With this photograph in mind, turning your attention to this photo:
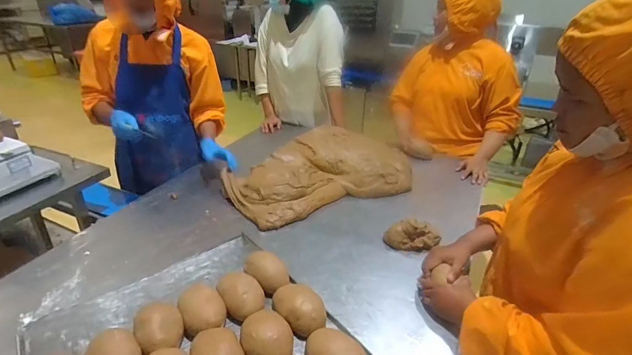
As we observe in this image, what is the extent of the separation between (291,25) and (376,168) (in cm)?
89.4

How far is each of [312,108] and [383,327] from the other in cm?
134.6

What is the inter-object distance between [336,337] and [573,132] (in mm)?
572

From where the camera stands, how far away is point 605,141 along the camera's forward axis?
1.924 ft

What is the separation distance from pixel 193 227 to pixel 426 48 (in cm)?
136.8

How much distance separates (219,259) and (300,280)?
23.7cm

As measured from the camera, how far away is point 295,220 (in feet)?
3.871

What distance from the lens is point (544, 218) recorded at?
0.686 metres

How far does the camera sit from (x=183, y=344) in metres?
0.805

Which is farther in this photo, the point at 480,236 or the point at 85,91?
the point at 85,91

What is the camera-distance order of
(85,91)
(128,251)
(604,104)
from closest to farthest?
1. (604,104)
2. (128,251)
3. (85,91)

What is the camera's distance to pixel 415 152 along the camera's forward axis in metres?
1.671

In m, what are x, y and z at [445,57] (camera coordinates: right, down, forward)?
(0.598, -0.555, 1.722)

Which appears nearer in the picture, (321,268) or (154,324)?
(154,324)

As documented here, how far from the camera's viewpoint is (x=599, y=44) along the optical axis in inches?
20.50

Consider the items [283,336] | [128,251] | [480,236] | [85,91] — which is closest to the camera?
[283,336]

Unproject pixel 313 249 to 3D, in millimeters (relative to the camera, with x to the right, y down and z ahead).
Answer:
(-8, 207, 1075)

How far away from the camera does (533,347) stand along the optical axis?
24.88 inches

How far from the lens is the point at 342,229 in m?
1.155

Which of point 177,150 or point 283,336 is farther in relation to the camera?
point 177,150

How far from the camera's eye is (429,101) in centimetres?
167.5

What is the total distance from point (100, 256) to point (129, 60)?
0.769m

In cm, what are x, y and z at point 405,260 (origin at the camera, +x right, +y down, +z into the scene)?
(24.9, 23.1, 103.5)
